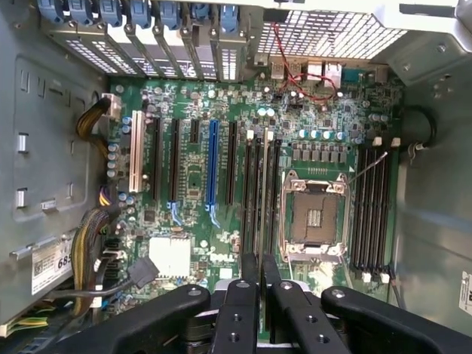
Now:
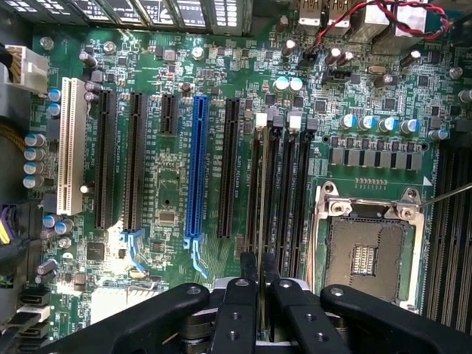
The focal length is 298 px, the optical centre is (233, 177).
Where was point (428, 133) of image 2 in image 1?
[351, 140]
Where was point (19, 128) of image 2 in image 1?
[104, 141]
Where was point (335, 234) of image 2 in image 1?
[296, 202]
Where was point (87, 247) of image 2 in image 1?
[144, 213]
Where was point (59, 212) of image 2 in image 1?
[130, 190]
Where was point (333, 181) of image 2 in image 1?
[294, 170]
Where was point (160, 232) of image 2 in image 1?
[190, 203]
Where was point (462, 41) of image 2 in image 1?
[369, 85]
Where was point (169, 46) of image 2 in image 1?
[194, 89]
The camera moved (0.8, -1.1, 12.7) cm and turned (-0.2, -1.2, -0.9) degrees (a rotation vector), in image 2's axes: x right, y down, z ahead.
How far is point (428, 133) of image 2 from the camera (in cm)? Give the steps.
Match in image 1: (351, 140)
Lens distortion: small
Corrected for the turn = (351, 140) rotated by (0.2, 1.2, 0.9) degrees = (359, 141)
Parallax in x = 359 - 428 = -69 px
Pixels from centre = 359 - 233 = 126 px
Depth = (focal length * move right - pixels from centre * move ahead) / parallax = (298 * 0.8 - 126 * 12.7) / (-69) = (238.4 - 1600.2) / (-69) = -1361.8 / (-69) = 19.7 cm
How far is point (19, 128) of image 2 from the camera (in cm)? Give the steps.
Match in image 1: (104, 141)
Lens distortion: small
Corrected for the turn = (104, 141) rotated by (0.2, 1.2, 0.9) degrees = (112, 138)
Parallax in x = 112 - 19 = 93 px
Pixels from centre = 112 - 233 = -121 px
Depth = (focal length * move right - pixels from centre * move ahead) / parallax = (298 * 0.8 - (-121) * 12.7) / 93 = (238.4 - (-1536.7)) / 93 = 1775.1 / 93 = 19.1 cm
